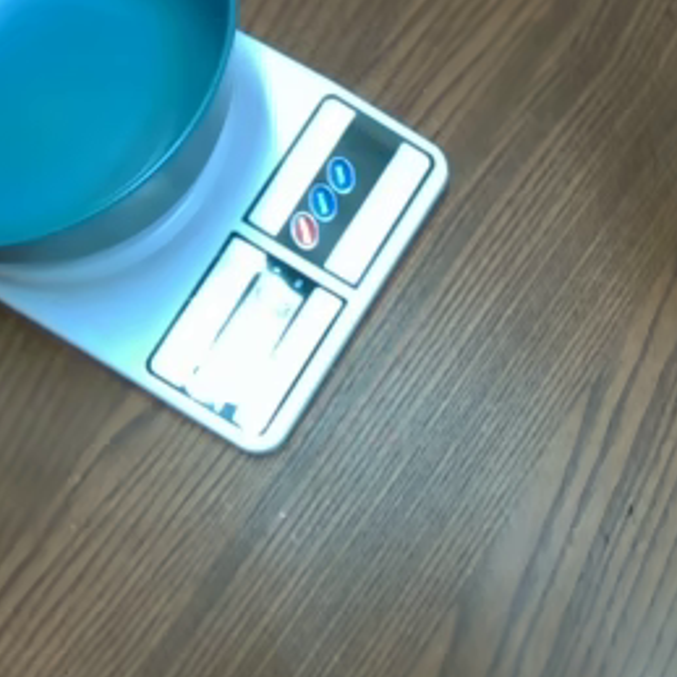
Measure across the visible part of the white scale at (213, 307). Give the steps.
Physical size ≈ 15.1 cm
Opposite edges: (104, 363), (293, 61)
Size in pixels = √((293 − 104)² + (363 − 61)²) = 356 px
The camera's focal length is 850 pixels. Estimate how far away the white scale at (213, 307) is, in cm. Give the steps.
Distance = focal length × physical size ÷ size in pixels = 850 × 15.1 ÷ 356 = 36.1 cm
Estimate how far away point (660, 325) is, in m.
0.364
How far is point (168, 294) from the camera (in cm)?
34.3
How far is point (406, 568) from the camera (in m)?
0.346
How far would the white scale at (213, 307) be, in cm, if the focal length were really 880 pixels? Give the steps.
Distance = focal length × physical size ÷ size in pixels = 880 × 15.1 ÷ 356 = 37.3 cm
